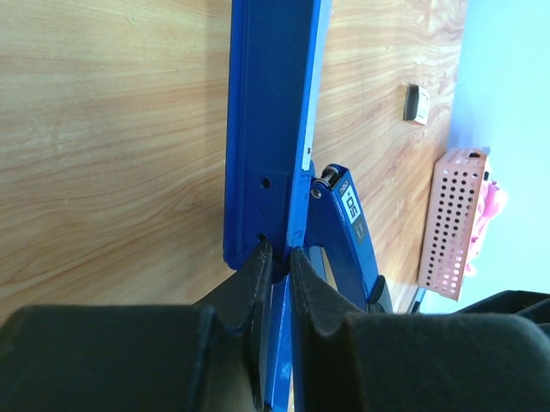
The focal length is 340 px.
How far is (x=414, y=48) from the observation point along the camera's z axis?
0.37 metres

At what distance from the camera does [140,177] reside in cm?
11.3

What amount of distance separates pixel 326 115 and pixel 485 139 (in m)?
0.70

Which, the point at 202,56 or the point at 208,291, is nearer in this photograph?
the point at 202,56

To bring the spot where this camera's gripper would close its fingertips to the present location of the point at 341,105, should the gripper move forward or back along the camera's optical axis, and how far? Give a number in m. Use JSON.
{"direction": "forward", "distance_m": 0.087}

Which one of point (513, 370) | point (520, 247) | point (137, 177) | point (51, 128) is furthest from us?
point (520, 247)

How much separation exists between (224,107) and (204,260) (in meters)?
0.07

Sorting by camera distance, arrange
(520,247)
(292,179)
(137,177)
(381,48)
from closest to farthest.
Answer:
(137,177) → (292,179) → (381,48) → (520,247)

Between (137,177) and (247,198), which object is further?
(247,198)

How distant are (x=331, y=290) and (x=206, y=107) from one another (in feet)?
0.28

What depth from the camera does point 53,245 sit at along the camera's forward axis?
9.4 cm

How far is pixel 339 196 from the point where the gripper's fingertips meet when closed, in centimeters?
4.8

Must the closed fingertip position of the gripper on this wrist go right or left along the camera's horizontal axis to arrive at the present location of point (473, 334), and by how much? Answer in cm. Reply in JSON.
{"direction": "right", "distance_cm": 2.0}

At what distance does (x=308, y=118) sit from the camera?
0.13 m

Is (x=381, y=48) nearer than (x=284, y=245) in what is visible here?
No

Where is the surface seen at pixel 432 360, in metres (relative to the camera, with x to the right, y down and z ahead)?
(0.014, 0.014, 0.031)

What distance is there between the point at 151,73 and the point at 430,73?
46.0 cm

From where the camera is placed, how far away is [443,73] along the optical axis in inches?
21.26

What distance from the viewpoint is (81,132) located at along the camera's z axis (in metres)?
0.09

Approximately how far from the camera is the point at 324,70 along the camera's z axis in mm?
206

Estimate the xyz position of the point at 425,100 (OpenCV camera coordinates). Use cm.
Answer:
(17.7, -13.2, 40.5)

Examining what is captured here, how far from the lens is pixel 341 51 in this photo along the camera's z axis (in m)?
0.22

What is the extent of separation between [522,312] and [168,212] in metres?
0.18

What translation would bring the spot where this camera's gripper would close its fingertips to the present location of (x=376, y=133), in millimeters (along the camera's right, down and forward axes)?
(91, -89, 165)

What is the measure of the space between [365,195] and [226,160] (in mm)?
208

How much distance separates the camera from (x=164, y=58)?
0.367ft

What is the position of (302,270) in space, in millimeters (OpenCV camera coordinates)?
(7, 20, 108)
